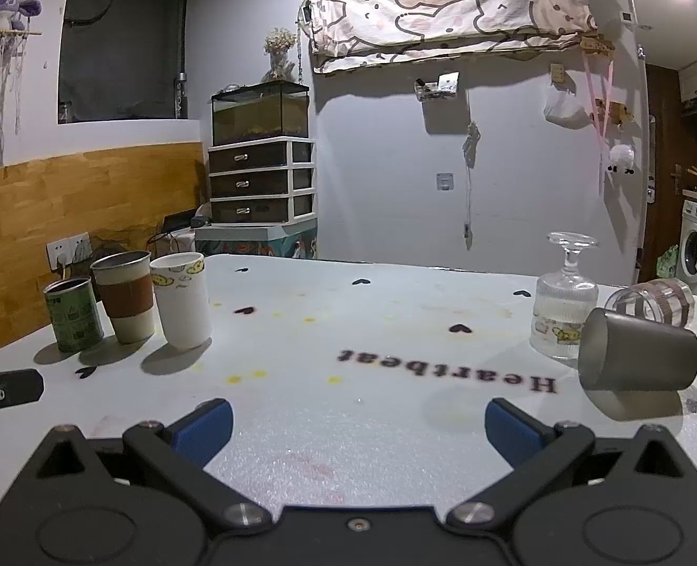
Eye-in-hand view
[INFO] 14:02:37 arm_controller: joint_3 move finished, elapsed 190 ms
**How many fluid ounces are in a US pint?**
There are 16 US fluid ounces in a US pint.

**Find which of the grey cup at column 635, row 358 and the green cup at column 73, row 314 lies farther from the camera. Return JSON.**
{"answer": "green cup"}

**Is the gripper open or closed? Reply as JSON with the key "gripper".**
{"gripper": "open"}

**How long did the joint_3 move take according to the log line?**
190 ms

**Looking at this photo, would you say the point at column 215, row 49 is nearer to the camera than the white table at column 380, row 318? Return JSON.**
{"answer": false}

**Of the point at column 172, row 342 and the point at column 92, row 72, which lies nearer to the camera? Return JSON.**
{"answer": "point at column 172, row 342"}

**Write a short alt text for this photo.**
A robot gripper faces a table with cups standing on the left and glassware and a metallic cup on the right.

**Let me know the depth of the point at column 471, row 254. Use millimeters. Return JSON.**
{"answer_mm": 1194}

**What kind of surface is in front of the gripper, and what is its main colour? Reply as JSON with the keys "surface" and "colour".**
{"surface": "tabletop", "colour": "white"}

